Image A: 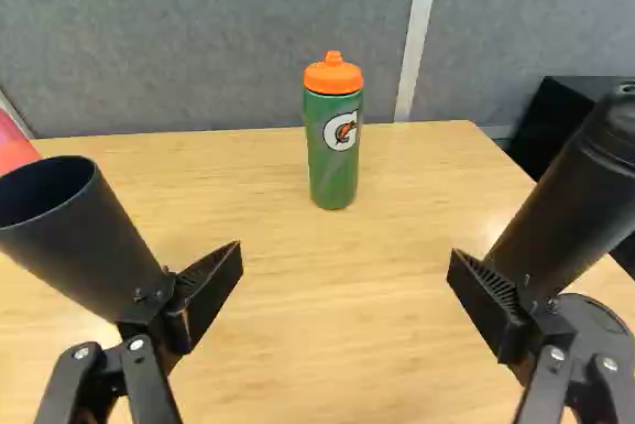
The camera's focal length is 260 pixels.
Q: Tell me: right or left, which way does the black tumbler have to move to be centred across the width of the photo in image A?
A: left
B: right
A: A
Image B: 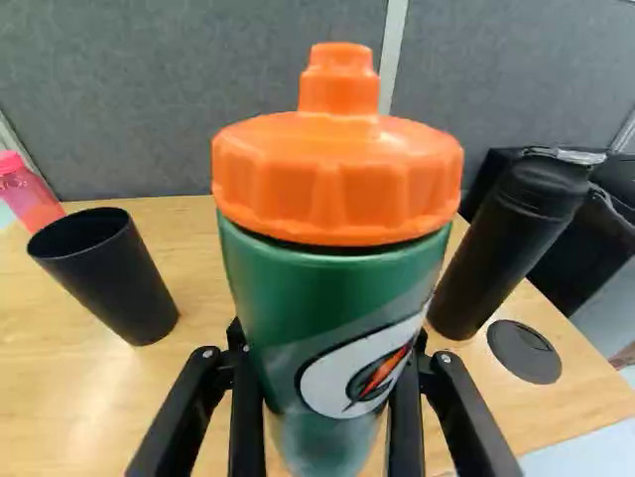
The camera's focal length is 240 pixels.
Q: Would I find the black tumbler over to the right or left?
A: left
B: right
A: A
